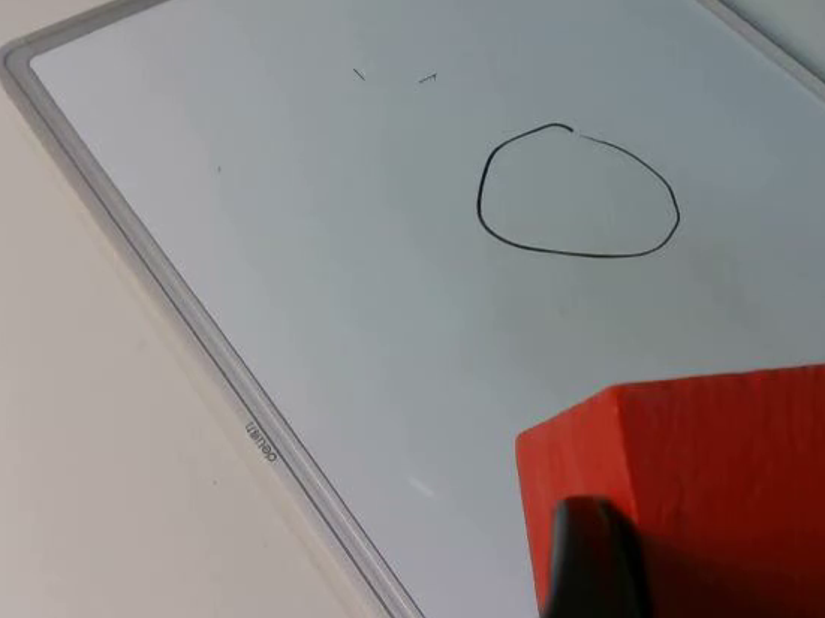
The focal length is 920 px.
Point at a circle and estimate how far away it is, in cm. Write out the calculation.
Location: (578, 193)
Edges: (481, 179), (678, 203)
Span in the image = √((678 − 481)² + (203 − 179)²) = 198 px
Actual span ≈ 10.6 cm
Distance = focal length × actual span / span in the image = 920 × 10.6 / 198 = 49.3 cm
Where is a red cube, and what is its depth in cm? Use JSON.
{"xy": [758, 500], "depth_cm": 11.4}
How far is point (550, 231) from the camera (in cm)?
47.8
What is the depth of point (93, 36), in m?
0.54
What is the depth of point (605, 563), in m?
0.10
